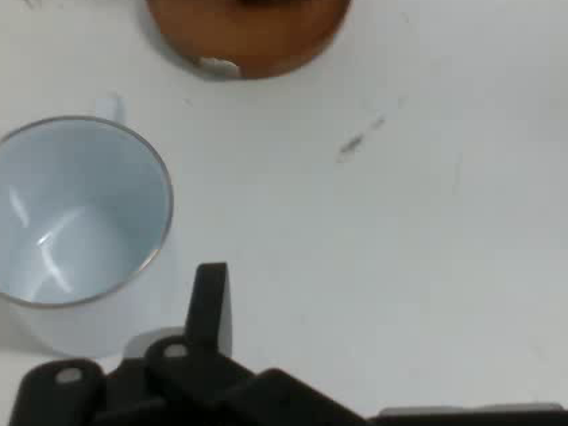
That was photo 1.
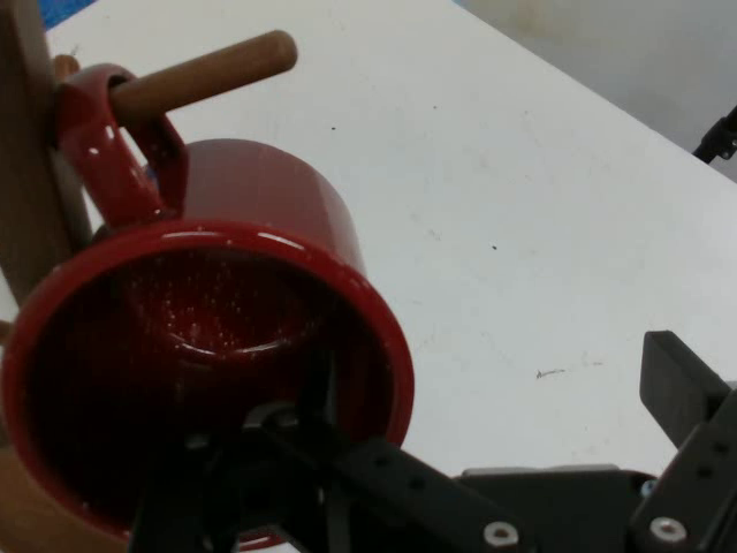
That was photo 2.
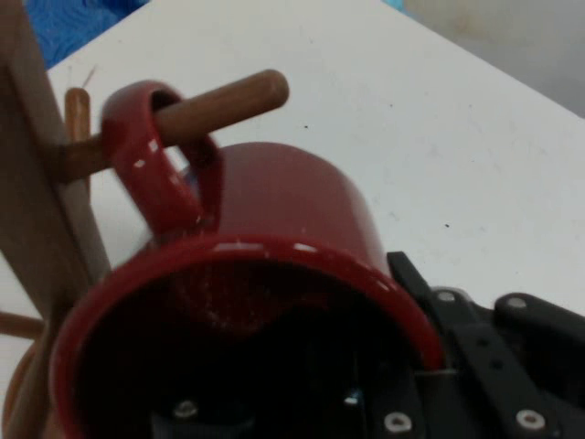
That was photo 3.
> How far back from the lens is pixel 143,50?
Approx. 519 mm.
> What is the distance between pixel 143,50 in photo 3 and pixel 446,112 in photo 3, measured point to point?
Approx. 291 mm.
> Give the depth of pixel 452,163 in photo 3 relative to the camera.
Approx. 499 mm.
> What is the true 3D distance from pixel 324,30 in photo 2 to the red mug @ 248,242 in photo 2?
Approx. 476 mm.
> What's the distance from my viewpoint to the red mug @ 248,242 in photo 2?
Approx. 148 mm.
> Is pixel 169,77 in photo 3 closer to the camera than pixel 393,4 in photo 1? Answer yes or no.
Yes.
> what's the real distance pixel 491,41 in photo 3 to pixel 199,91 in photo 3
Approx. 584 mm.
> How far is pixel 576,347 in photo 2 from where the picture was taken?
Approx. 477 mm.
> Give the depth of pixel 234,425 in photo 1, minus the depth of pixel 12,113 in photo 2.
-38 mm.
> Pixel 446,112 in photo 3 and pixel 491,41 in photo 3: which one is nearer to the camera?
Pixel 446,112 in photo 3.
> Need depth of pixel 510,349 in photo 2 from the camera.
Approx. 467 mm.
